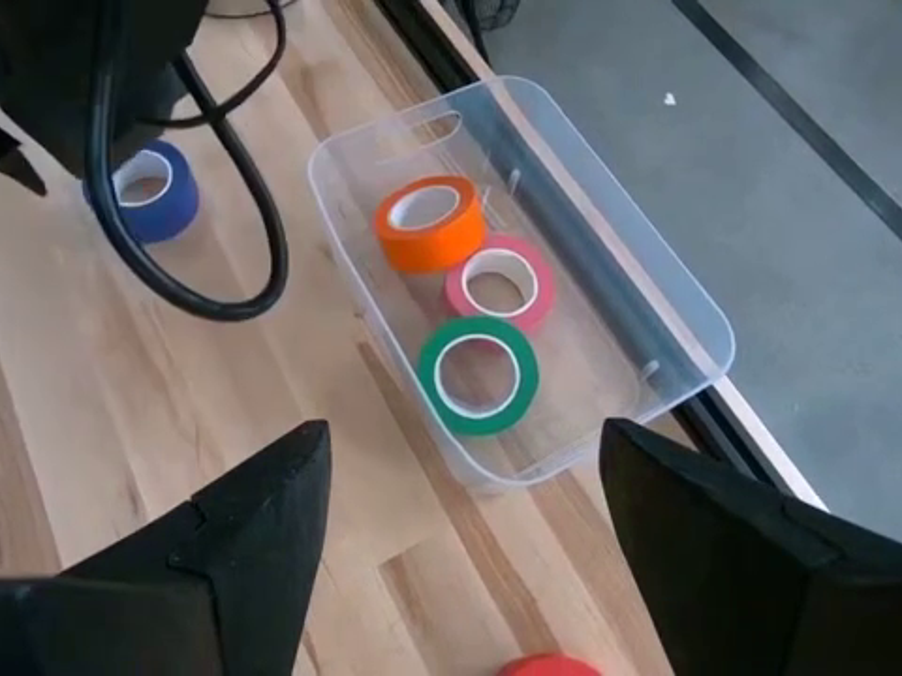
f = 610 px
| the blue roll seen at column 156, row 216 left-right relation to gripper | left |
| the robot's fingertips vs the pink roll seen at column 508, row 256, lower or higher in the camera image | lower |
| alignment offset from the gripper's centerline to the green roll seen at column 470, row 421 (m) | 0.016 to the right, then 0.091 down |
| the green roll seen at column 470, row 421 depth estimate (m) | 0.306 |
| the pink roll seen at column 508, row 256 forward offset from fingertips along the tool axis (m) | 0.246 |
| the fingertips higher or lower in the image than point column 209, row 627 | higher |
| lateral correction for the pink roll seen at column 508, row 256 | right |
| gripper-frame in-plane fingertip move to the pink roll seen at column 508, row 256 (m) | 0.041 to the right, then 0.022 down |
